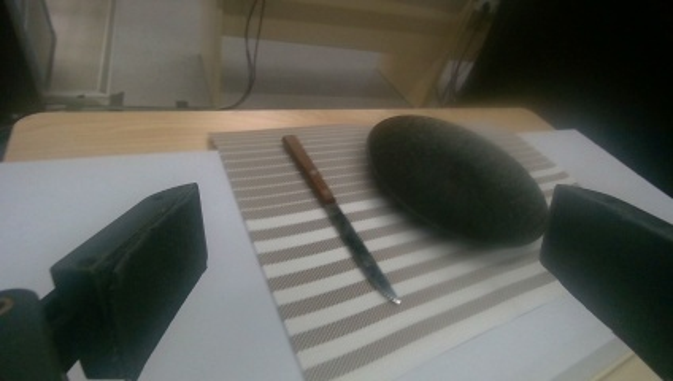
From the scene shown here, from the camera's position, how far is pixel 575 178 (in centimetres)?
49.6

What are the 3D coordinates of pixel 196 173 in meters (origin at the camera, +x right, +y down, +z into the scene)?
(-0.128, -0.015, 0.312)

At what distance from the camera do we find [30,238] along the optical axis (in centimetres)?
23.1

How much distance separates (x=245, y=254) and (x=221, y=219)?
3.9 cm

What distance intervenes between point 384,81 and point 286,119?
178.9 centimetres

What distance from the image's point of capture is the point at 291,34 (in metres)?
1.473

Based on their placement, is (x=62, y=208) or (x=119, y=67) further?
(x=119, y=67)

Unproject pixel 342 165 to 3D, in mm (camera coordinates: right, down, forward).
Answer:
(6, -27, 373)

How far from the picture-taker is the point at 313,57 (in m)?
2.051

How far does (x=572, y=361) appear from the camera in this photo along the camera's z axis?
10.61 inches

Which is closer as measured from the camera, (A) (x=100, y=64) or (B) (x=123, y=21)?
(A) (x=100, y=64)

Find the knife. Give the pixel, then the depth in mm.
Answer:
[337, 218], 313 mm

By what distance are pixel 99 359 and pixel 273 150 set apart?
31.5 centimetres

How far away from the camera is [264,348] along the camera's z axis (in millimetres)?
218

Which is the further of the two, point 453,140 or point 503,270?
point 453,140

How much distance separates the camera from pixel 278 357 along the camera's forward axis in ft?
0.709

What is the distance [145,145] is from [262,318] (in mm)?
225

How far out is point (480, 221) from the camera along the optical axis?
0.348m
